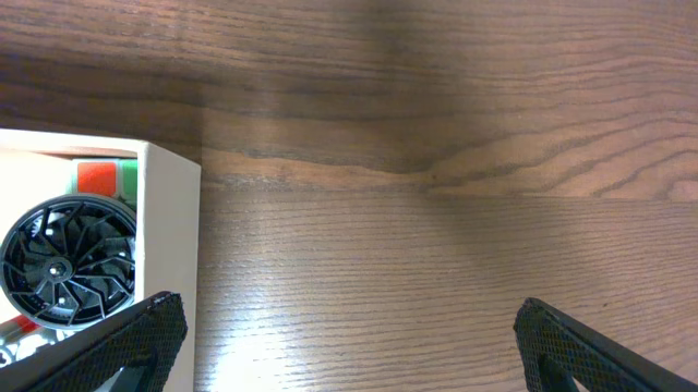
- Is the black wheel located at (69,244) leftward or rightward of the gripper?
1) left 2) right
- 1)
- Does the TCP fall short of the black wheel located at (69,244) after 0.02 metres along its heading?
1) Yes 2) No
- 1)
